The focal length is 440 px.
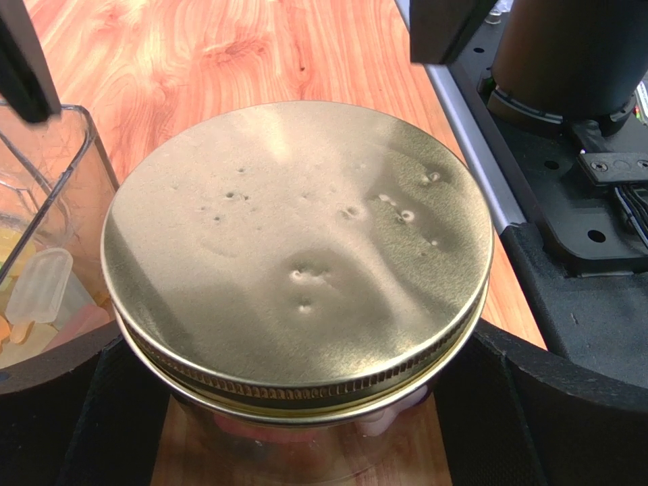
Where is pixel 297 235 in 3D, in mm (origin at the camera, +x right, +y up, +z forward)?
(-5, 1, 87)

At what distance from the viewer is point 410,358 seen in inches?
2.81

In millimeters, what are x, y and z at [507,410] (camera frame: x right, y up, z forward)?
(37, -34, 89)

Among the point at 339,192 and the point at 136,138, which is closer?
the point at 339,192

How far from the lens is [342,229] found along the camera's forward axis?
0.289 feet

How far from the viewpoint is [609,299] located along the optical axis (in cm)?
15.8

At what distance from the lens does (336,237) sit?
8.7 centimetres

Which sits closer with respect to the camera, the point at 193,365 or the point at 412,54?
the point at 193,365

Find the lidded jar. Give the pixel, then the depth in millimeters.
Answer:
[293, 223], 89 millimeters

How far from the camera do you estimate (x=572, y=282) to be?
0.532 ft

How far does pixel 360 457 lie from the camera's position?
0.367 ft

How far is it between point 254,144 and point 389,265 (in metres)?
0.046

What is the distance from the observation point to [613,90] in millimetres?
188

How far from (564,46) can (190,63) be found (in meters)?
0.193

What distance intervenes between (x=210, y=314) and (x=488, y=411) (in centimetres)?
6.6

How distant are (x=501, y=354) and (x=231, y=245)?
2.42 inches

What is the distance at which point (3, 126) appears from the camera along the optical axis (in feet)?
0.379

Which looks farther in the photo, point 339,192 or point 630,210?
point 630,210
